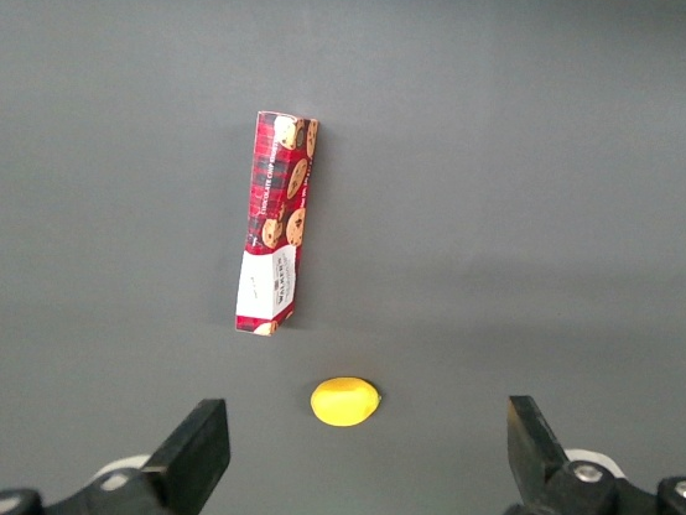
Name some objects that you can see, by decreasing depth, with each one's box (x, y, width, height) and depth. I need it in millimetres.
- yellow lemon: [311, 378, 69, 49]; 570 mm
- red cookie box: [237, 111, 81, 224]; 466 mm

